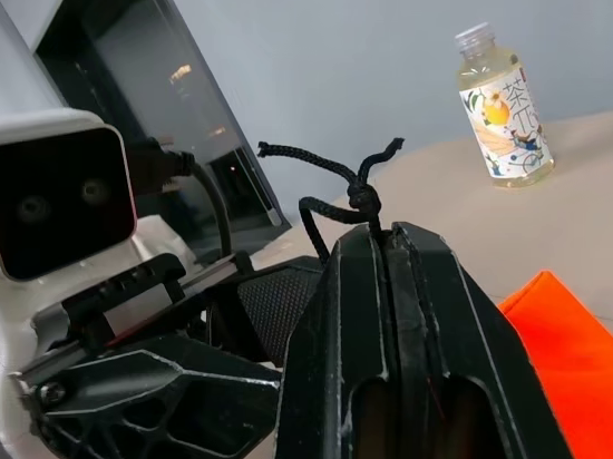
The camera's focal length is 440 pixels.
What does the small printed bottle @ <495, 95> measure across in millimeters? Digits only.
64
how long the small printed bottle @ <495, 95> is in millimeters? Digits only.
172
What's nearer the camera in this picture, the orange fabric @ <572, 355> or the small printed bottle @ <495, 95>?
orange fabric
